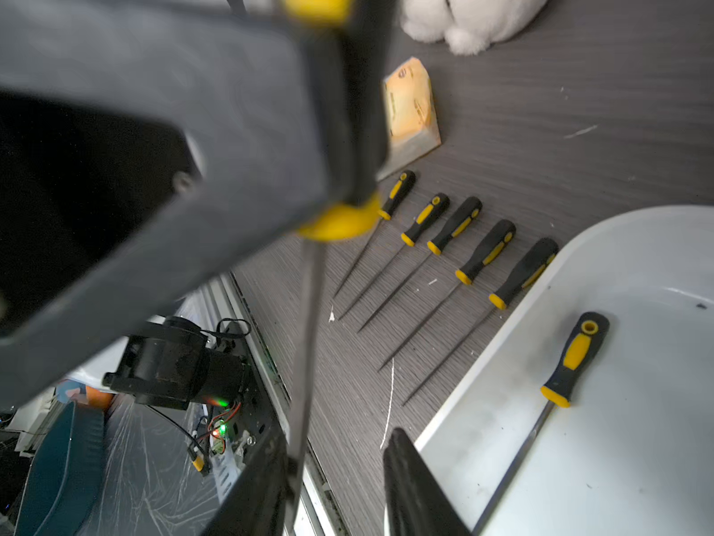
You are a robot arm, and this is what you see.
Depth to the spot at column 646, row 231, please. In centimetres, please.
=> 16 cm
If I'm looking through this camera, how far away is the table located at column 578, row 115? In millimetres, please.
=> 280 mm
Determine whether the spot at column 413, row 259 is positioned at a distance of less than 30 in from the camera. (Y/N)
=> Y
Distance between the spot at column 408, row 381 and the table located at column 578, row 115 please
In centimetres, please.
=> 27 cm
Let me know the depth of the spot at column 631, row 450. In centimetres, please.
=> 18 cm
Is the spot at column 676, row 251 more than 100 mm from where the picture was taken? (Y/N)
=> Y
